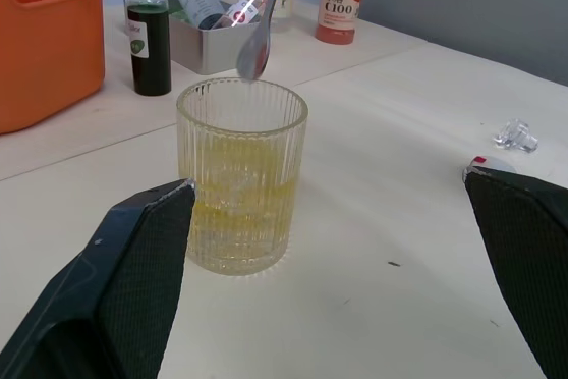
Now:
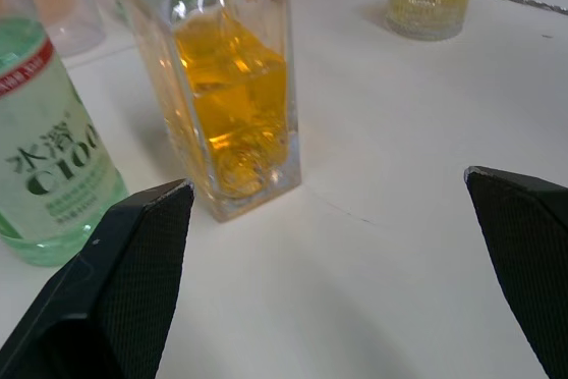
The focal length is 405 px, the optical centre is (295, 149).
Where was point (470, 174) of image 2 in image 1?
on the gripper
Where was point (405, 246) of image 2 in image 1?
out of view
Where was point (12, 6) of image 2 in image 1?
out of view
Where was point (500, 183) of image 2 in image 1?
on the gripper
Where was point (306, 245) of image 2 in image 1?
out of view
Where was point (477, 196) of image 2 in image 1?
on the gripper
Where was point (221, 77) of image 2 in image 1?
out of view
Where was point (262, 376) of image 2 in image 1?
out of view
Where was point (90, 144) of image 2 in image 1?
out of view
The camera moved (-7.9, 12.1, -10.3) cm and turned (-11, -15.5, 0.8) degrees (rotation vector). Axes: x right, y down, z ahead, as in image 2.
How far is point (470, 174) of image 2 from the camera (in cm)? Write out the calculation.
Same point in image 1: it moves with the camera, so can't triangulate
Estimated depth ≈ 10.0 cm
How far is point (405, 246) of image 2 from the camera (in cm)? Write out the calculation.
Same point in image 1: out of view, so can't triangulate
Estimated depth ≈ 19.0 cm
